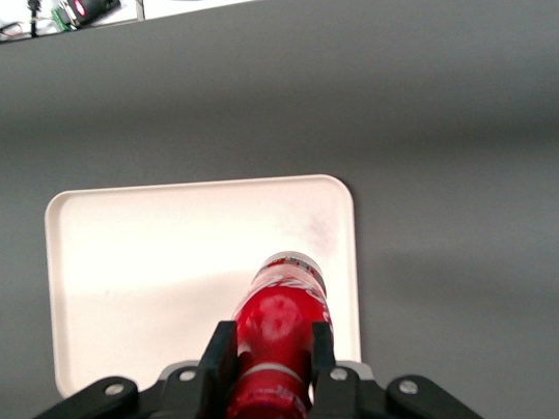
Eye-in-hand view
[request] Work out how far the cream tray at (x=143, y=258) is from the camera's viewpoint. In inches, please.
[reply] 19.1
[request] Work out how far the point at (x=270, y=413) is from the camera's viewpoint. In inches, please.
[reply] 4.5
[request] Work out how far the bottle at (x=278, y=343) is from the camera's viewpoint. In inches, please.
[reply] 5.9
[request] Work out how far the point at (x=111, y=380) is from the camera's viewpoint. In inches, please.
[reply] 4.3
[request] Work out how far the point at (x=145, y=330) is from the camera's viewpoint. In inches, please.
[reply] 19.2
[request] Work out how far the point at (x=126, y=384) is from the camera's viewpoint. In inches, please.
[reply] 4.2
